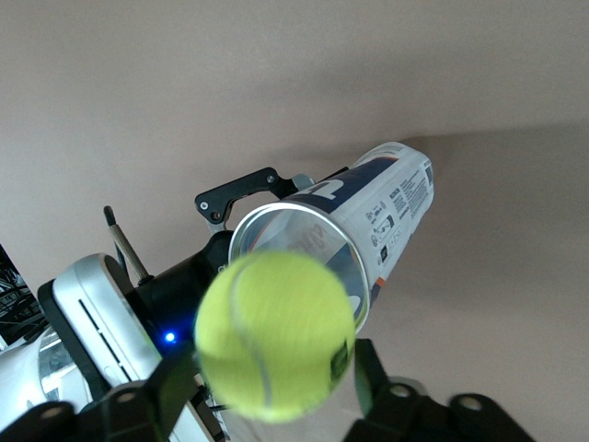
- How wide is the ball, for grasping purposes?
- 0.063 m
